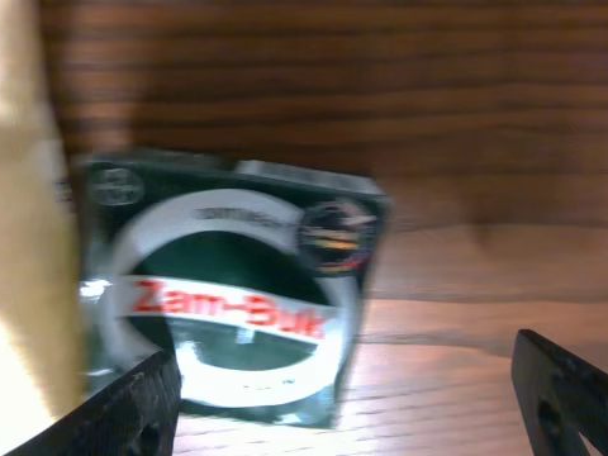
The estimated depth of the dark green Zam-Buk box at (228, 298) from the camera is 0.09 meters.
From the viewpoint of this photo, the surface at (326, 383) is 0.10 meters away.
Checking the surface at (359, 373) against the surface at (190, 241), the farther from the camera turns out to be the surface at (359, 373).
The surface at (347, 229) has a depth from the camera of 0.09 meters.
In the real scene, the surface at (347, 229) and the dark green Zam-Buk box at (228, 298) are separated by 0.03 meters, point to point.
